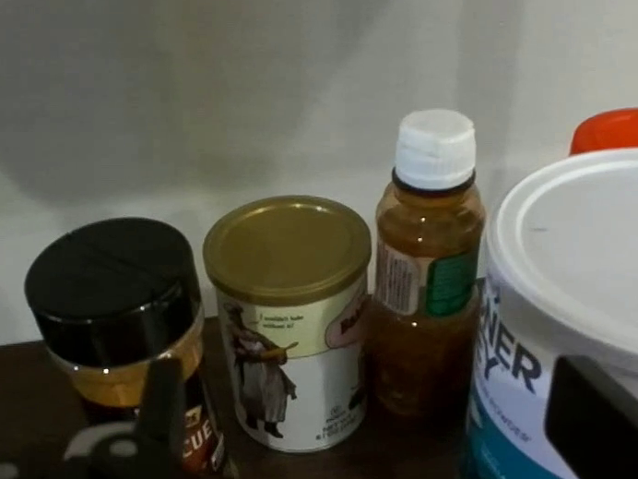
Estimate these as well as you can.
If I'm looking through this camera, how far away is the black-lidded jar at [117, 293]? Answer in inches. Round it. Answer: 8 inches
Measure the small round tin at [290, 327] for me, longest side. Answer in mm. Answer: 120 millimeters
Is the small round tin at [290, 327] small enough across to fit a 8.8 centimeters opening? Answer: yes
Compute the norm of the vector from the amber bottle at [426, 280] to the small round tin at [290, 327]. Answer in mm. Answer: 60 millimeters
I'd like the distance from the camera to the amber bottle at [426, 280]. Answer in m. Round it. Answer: 0.28 meters
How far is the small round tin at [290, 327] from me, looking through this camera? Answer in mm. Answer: 269 millimeters
